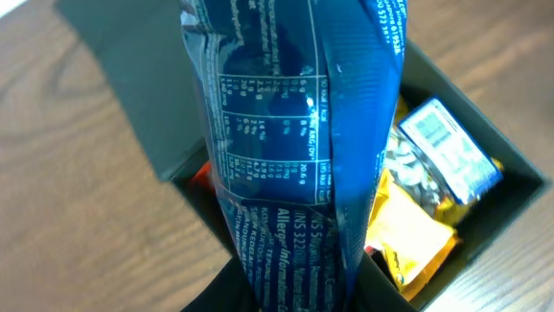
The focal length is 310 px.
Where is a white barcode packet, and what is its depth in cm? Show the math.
Position in the image: (471, 173)
Edges: (417, 107), (483, 192)
Size in pixels = √((483 - 417)² + (192 - 107)²) = 108 px
Real size ≈ 7.5 cm
Depth = focal length · real size / size in pixels = 310 · 7.5 / 108 = 21.5 cm
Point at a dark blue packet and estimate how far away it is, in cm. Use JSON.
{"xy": [293, 29], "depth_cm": 5.1}
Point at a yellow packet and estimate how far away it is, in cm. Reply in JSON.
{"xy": [415, 241], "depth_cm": 20.7}
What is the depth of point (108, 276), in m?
0.281
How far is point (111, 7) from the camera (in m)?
0.309
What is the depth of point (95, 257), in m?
0.282
